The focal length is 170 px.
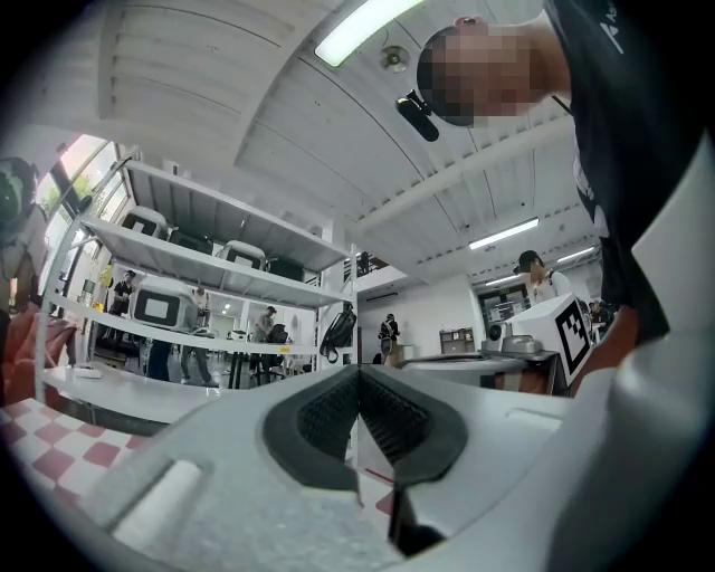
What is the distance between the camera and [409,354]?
4802 millimetres

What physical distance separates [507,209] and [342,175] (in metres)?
2.866

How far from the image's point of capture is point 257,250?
117.9 cm

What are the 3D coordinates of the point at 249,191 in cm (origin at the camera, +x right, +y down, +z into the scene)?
(-136.6, -118.7, 177.4)

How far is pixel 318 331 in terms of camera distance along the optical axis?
181.8 cm

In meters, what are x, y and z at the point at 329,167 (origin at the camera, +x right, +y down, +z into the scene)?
(-0.353, -1.481, 1.853)

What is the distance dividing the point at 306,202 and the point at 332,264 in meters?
1.048

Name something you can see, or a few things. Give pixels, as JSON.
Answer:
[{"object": "checked cloth", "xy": [45, 430]}]

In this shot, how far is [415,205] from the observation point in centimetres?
244.8

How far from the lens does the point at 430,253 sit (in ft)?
12.521

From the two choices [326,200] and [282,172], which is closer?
[282,172]

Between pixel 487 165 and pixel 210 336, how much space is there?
300.1 cm

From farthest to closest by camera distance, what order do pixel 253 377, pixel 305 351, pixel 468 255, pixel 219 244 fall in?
pixel 468 255 → pixel 253 377 → pixel 219 244 → pixel 305 351

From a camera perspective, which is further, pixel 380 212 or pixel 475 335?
pixel 475 335

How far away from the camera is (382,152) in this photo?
167.5cm

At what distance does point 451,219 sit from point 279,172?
112.39 inches

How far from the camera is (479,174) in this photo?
1.768m

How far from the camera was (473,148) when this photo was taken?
144.5 cm
